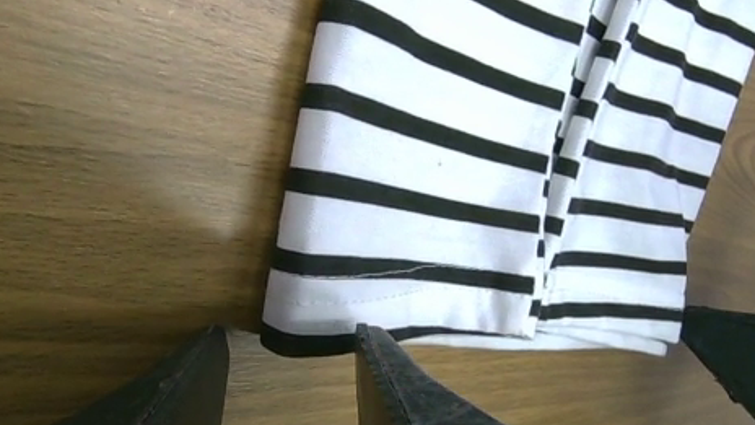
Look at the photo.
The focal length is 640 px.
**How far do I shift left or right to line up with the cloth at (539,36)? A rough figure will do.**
Right by 7 cm.

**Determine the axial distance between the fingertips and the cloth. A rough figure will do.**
8 cm.

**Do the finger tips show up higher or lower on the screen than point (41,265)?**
Lower.

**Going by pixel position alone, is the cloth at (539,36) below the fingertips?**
No.

